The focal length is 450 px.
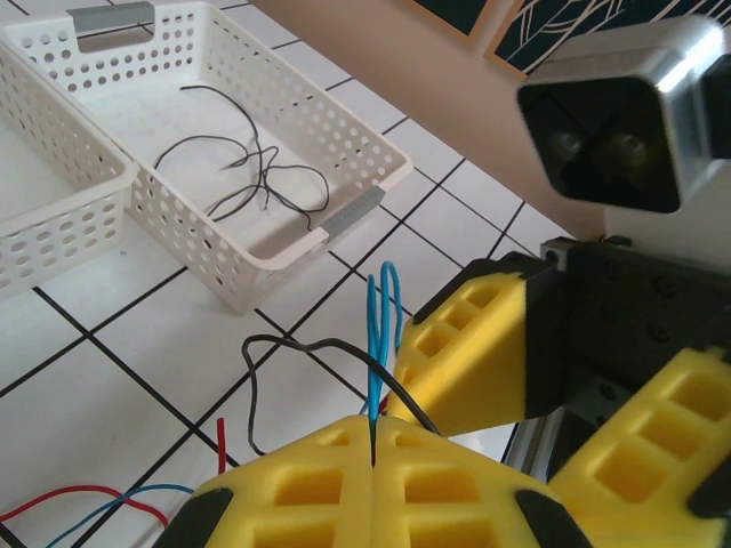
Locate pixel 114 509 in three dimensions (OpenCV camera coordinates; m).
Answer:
(-0.144, 0.135, 0.259)

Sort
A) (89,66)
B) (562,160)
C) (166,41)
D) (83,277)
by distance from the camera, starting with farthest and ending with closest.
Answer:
(166,41)
(89,66)
(83,277)
(562,160)

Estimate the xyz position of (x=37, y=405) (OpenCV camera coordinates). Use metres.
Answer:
(-0.201, 0.080, 0.276)

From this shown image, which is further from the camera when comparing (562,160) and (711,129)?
(562,160)

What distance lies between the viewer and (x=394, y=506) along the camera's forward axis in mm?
61

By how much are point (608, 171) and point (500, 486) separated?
9.2 centimetres

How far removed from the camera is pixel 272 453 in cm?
7.5

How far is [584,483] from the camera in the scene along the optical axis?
0.302 feet

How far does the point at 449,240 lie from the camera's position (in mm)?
509

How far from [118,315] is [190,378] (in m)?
0.071

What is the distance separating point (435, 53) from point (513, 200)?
0.237m

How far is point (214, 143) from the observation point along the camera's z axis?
18.22 inches

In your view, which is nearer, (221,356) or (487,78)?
(221,356)

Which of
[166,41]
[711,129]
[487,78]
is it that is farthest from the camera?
[487,78]

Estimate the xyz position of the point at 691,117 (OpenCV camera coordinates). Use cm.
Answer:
(7.2, -3.5, 9.9)

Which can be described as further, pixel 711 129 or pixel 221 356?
pixel 221 356

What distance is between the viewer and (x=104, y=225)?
1.065 feet

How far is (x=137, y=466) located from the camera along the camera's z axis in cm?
27.6

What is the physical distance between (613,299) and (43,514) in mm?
303

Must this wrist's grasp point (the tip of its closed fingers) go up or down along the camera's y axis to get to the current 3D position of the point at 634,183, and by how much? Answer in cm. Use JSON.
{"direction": "up", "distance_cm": 5.8}

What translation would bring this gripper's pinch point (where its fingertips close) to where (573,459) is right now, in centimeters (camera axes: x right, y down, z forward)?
(4.4, 0.6, 0.3)

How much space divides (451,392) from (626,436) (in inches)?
2.12

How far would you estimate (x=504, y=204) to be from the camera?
0.592m

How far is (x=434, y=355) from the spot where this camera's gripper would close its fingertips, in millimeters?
52

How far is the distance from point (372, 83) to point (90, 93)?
1.347ft

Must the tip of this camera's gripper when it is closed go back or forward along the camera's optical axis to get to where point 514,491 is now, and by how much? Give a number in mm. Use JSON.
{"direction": "back", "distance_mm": 30}

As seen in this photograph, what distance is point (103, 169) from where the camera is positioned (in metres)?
0.325
